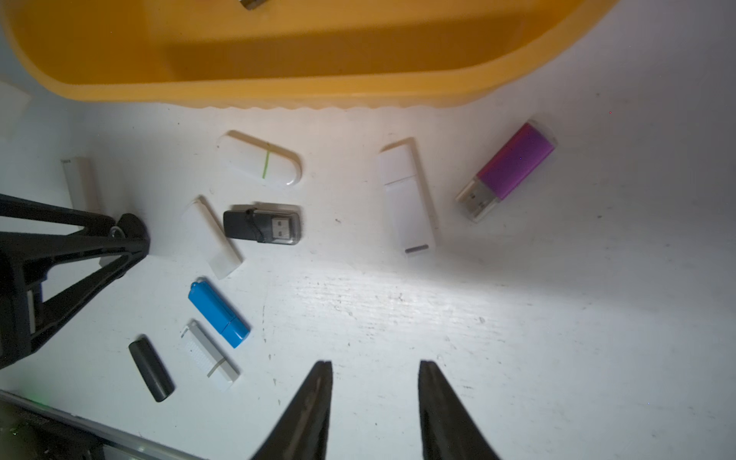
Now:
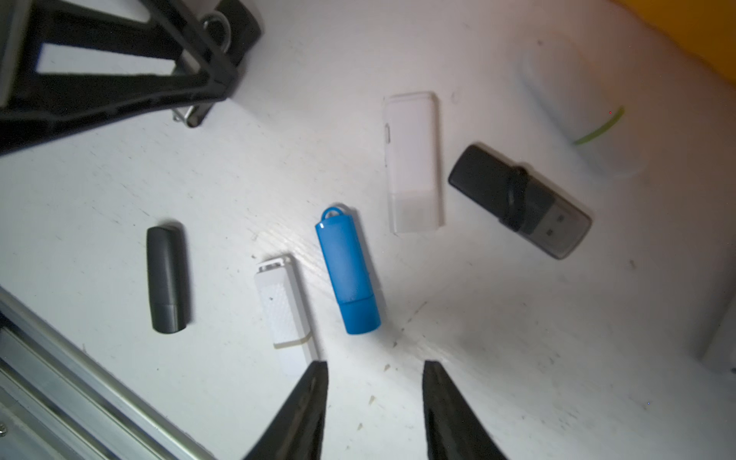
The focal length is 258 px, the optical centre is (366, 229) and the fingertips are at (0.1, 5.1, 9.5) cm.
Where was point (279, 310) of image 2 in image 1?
[198, 355]
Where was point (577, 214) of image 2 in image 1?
[285, 216]
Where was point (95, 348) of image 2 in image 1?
[144, 431]
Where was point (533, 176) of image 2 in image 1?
[257, 209]
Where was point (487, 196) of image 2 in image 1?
[243, 234]
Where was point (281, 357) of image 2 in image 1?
[213, 381]
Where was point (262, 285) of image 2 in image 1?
[184, 345]
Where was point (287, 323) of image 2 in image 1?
[205, 360]
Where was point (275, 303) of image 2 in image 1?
[194, 352]
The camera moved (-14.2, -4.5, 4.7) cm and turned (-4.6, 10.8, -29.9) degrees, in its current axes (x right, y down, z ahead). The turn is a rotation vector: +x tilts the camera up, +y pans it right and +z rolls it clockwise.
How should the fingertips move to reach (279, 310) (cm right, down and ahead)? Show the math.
In image 1: (198, 355)
Lens distortion: small
With the camera's turn undone = (198, 355) rotated by (4.6, -10.8, 29.9) degrees = (80, 223)
Disparity in x = 80 - 279 = -199 px
Pixels from centre = 80 - 366 = -286 px
Depth = (focal length × move right - pixels from centre × move ahead) / disparity = (258 × (-14.2) - (-286) × 4.7) / (-199) = (-3663.6 - (-1344.2)) / (-199) = -2319.4 / (-199) = 11.7 cm
Right of the camera ≈ -4.0 cm
Down from the camera ≈ 3.4 cm
From the fingertips = (right, down, depth) - fingertips = (-4.0, 3.4, 11.7) - (0.1, 5.1, 9.5) = (-4.1, -1.7, 2.2) cm
Would closing now pinch that exact spot? no
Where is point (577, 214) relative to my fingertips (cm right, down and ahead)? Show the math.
In image 1: (285, 216)
Lens distortion: small
With the camera's turn undone = (285, 216) rotated by (4.6, -10.8, 29.9) degrees = (253, 139)
Disparity in x = 253 - 577 = -324 px
Pixels from centre = 253 - 366 = -113 px
Depth = (focal length × move right - pixels from centre × move ahead) / disparity = (258 × (-14.2) - (-113) × 4.7) / (-324) = (-3663.6 - (-531.1)) / (-324) = -3132.5 / (-324) = 9.7 cm
Right of the camera = (x - centre x) × depth / focal length = (577 - 366) × 9.7 / 258 = 7.9 cm
Down from the camera = (y - centre y) × depth / focal length = (214 - 229) × 9.7 / 258 = -0.6 cm
From the fingertips = (right, down, depth) - fingertips = (7.9, -0.6, 9.7) - (0.1, 5.1, 9.5) = (7.8, -5.7, 0.2) cm
Would closing now pinch that exact spot? no
